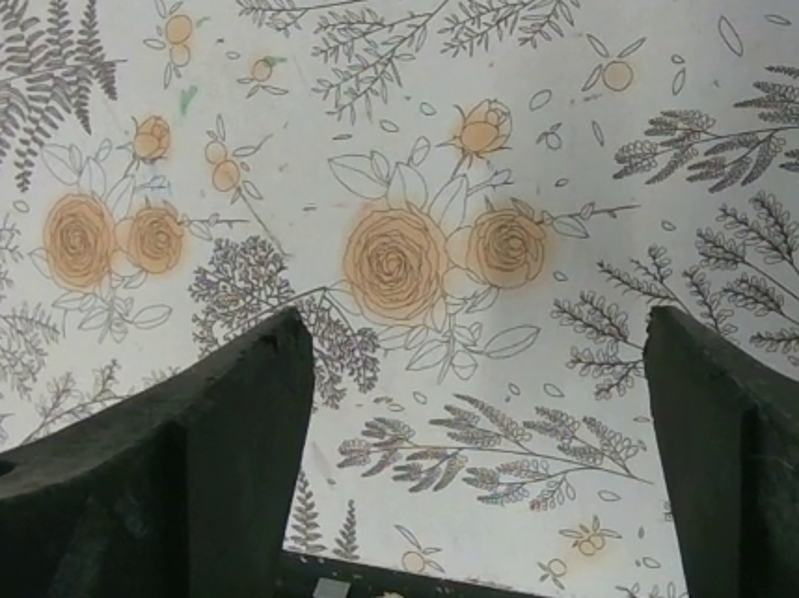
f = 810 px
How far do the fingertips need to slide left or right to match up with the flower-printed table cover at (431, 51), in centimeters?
Left by 1.7 cm
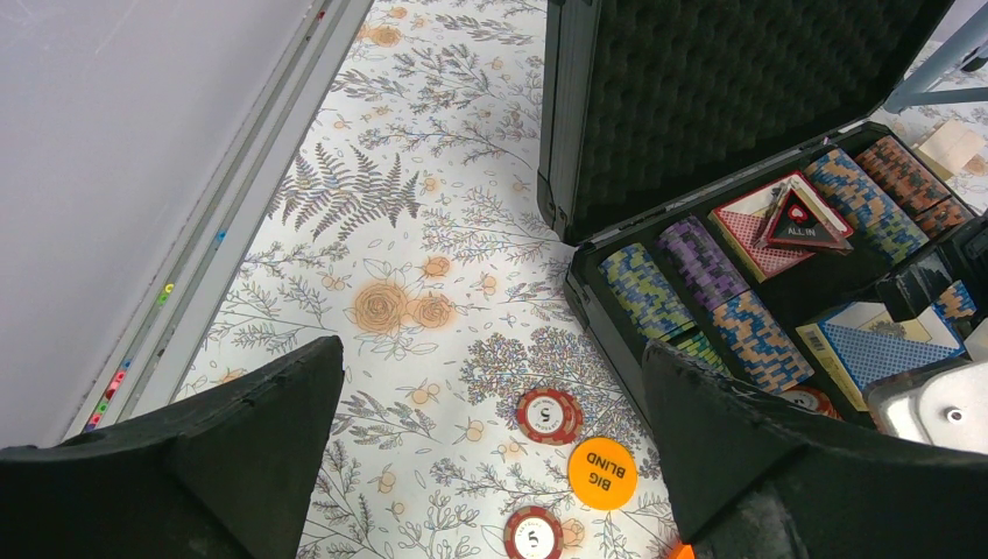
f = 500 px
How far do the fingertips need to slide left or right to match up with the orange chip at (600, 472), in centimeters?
Right by 7.5 cm
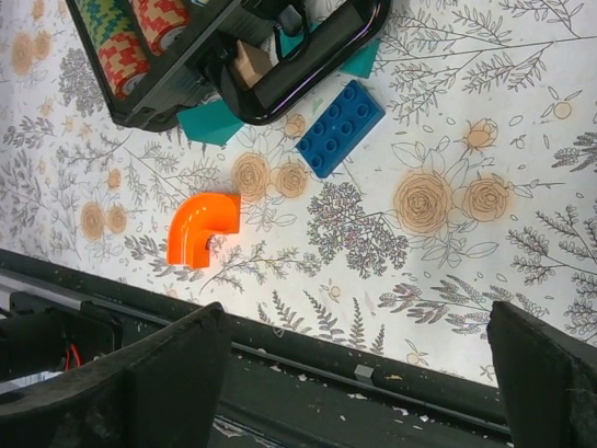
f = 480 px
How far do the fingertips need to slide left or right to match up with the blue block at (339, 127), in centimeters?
Left by 1.5 cm
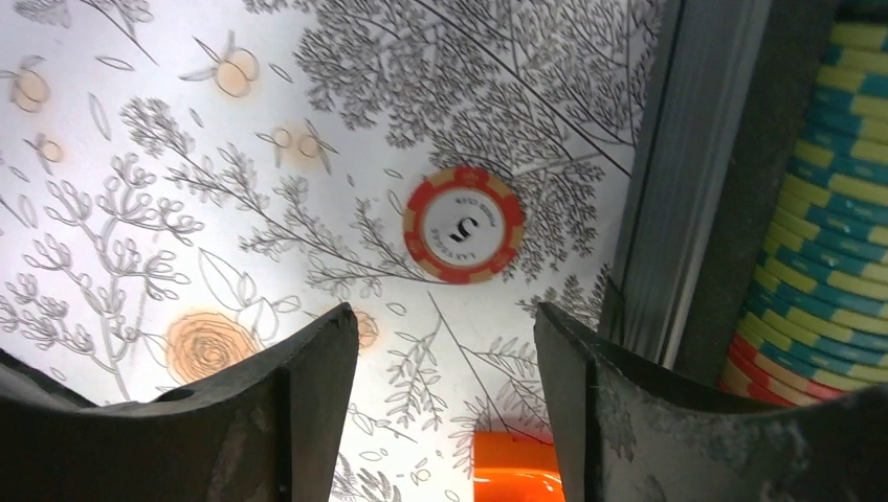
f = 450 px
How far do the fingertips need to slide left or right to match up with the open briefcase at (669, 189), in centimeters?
Right by 5.4 cm
